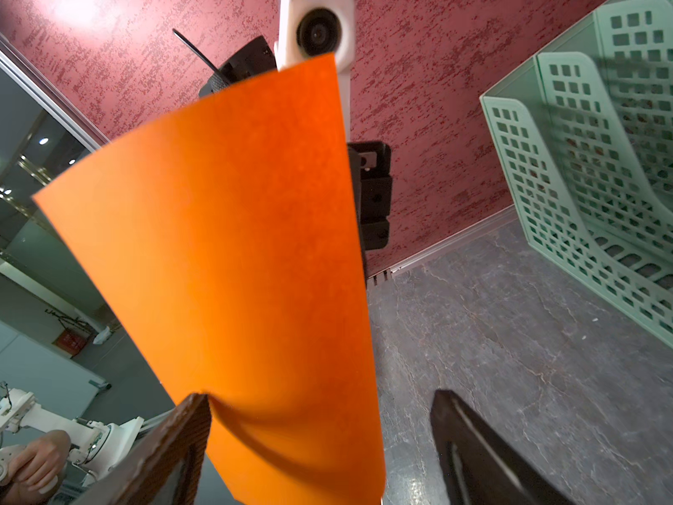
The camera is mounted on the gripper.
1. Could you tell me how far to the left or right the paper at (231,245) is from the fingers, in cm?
left by 2.2
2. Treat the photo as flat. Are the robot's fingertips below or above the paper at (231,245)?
below
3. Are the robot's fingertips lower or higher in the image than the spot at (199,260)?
lower
